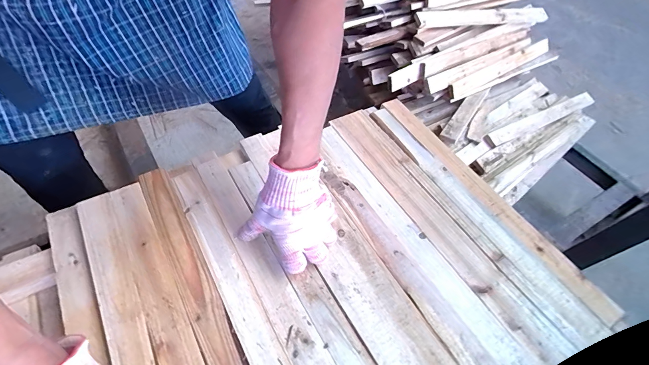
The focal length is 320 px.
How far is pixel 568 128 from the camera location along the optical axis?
91.9cm

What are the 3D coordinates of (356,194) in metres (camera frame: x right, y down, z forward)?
(0.051, 0.020, 0.509)

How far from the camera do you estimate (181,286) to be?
40.1 cm

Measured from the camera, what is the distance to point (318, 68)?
31.9 centimetres

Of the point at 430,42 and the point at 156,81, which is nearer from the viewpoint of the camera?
the point at 156,81

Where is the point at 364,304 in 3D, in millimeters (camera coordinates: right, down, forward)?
(52, 157, 409)

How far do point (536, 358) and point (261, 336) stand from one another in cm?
33.4

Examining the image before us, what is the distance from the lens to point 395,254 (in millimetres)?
453

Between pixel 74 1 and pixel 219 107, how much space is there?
312 millimetres

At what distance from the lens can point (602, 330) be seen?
0.418m

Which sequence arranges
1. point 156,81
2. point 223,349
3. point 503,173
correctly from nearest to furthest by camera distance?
point 223,349 → point 156,81 → point 503,173

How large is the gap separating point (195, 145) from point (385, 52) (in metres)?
0.661

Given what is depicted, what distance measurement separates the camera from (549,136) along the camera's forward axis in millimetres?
887

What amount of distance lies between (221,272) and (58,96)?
35.4 cm

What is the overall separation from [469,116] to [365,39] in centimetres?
34.2

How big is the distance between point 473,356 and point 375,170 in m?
0.294

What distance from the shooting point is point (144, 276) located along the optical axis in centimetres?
40.2

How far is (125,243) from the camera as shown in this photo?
0.426 m

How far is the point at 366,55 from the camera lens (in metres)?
0.946

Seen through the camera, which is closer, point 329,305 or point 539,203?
point 329,305

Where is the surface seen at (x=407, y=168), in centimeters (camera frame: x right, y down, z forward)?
(14.4, -2.4, 55.1)

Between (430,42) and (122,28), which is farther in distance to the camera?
(430,42)

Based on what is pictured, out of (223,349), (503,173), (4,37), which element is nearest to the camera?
(223,349)
